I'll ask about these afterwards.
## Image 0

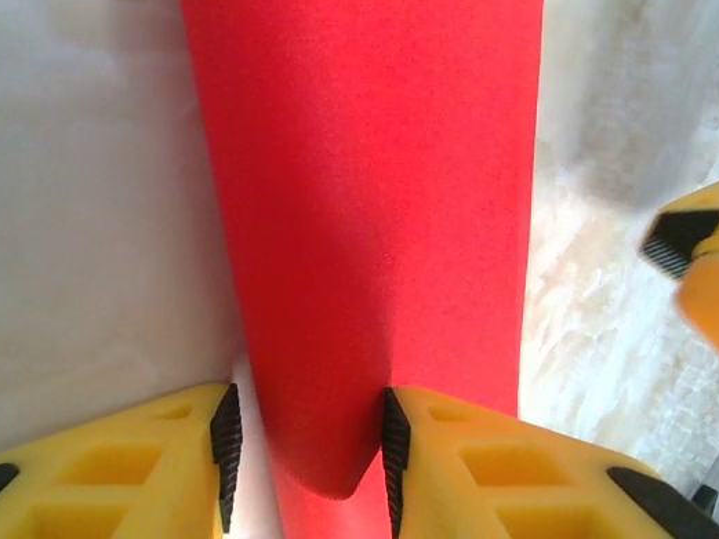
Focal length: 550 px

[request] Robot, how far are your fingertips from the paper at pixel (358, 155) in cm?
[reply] About 4.5 centimetres
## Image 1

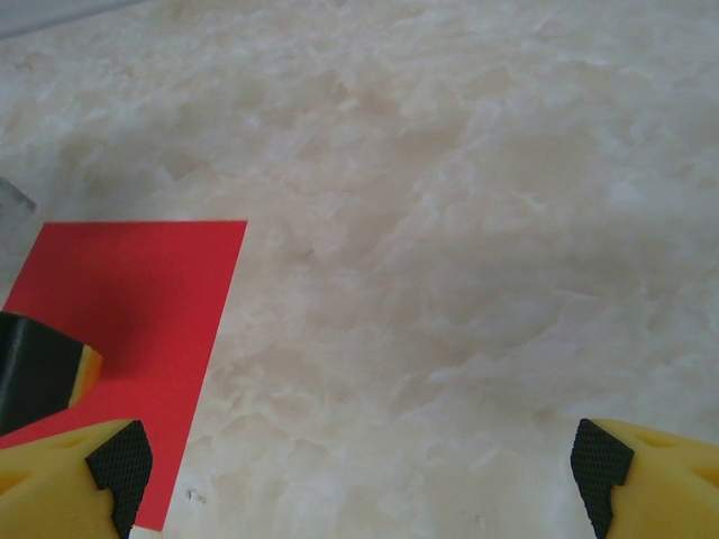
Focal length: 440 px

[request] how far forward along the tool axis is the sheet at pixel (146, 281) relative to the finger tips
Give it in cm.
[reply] About 21.4 centimetres
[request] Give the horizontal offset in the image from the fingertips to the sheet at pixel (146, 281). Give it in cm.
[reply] Left: 15.3 centimetres
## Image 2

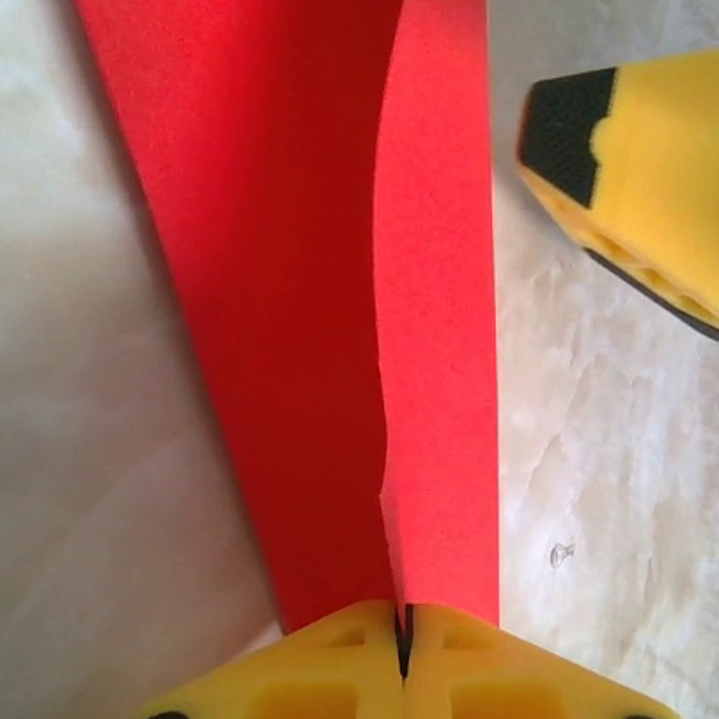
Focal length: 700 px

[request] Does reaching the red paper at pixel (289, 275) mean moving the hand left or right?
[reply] Left
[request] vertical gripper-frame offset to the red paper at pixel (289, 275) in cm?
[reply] Up: 4.6 centimetres
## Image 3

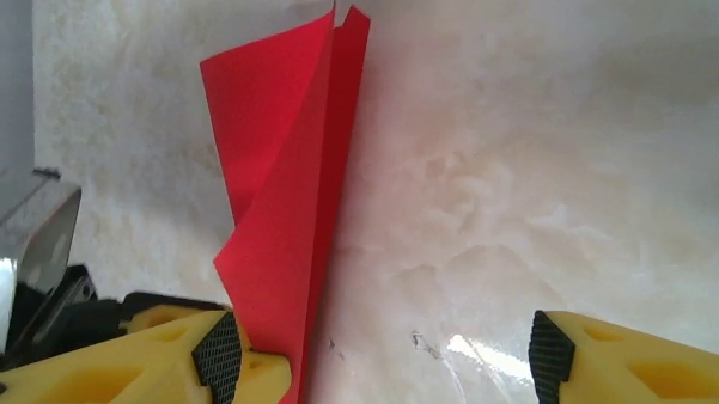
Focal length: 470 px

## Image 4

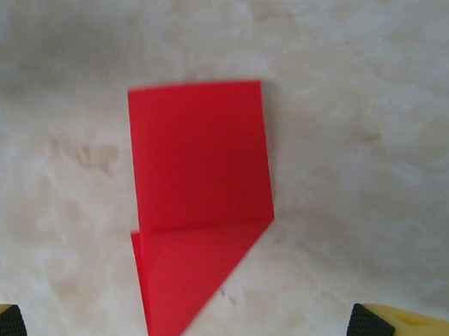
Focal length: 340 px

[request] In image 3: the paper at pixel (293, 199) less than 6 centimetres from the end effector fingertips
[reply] No
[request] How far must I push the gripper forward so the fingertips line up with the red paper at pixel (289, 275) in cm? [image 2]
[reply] About 1.6 centimetres
